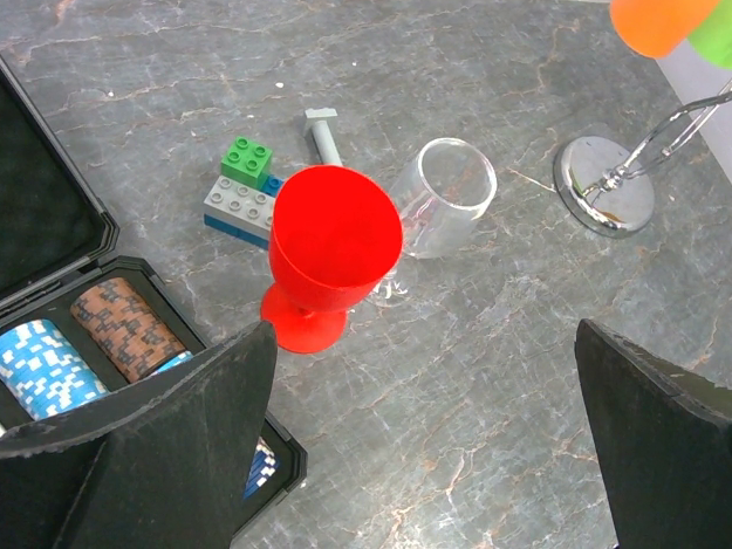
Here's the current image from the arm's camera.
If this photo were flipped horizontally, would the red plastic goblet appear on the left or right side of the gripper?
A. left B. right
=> B
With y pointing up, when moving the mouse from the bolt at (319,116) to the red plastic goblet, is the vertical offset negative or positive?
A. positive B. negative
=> B
